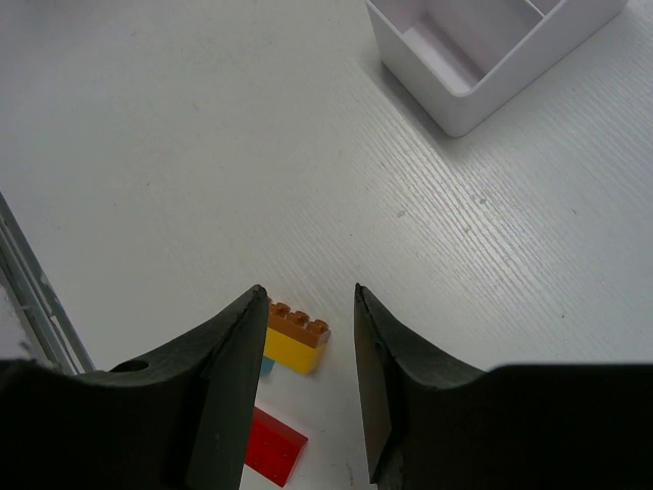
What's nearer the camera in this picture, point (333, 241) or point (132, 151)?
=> point (333, 241)
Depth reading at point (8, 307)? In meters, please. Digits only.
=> 0.371
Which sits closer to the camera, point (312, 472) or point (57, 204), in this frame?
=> point (312, 472)
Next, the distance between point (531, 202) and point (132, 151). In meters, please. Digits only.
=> 0.329
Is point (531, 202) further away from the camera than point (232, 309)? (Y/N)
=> Y
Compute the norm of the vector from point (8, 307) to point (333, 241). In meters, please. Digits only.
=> 0.318
